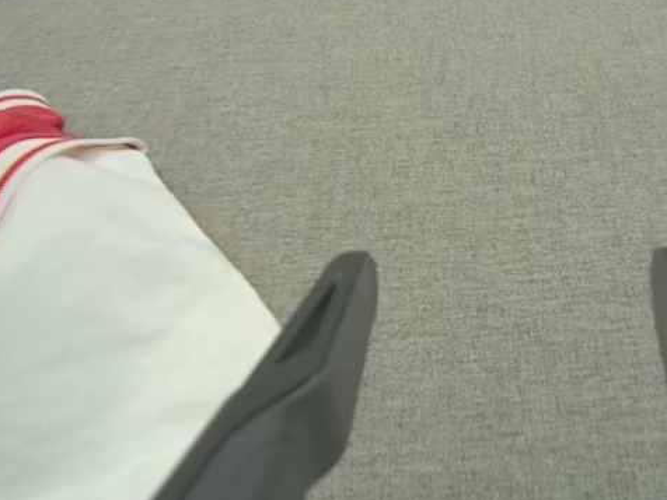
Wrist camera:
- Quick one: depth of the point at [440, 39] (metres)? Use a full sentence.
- Seen from the camera, the point at [440, 39] lies at a depth of 0.283 m.
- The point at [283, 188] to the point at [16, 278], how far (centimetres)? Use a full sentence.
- A straight line from the point at [283, 188] to the point at [16, 278] would be 7.9 cm long.
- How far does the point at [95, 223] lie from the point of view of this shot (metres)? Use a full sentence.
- The distance between the lens and the point at [95, 223] is 0.202 m.
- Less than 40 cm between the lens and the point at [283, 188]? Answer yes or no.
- yes
